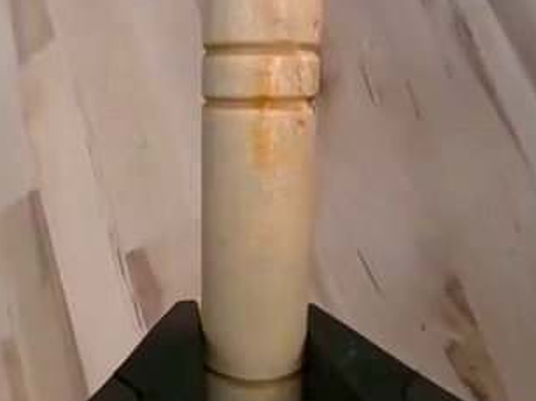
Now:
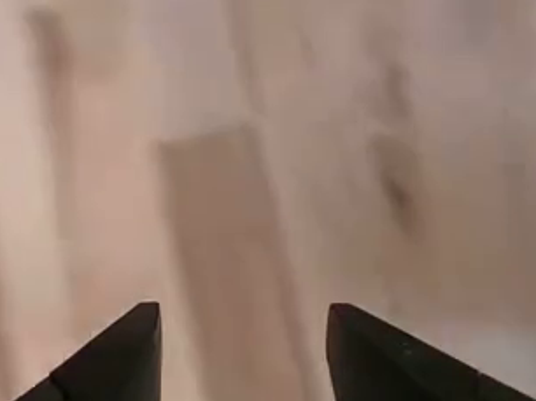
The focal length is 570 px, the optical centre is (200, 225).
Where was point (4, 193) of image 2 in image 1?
out of view
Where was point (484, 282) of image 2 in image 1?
out of view
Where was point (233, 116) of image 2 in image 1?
hidden
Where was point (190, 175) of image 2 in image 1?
hidden
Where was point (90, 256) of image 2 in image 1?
out of view
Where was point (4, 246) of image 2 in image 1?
out of view
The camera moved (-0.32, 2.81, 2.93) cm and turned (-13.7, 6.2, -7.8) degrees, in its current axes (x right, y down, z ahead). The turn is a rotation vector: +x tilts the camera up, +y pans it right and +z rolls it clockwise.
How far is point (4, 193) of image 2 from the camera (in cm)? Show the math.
Match in image 1: out of view, so can't triangulate
Estimated depth ≈ 24.8 cm
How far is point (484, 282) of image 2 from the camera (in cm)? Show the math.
Match in image 1: out of view, so can't triangulate
Estimated depth ≈ 16.4 cm
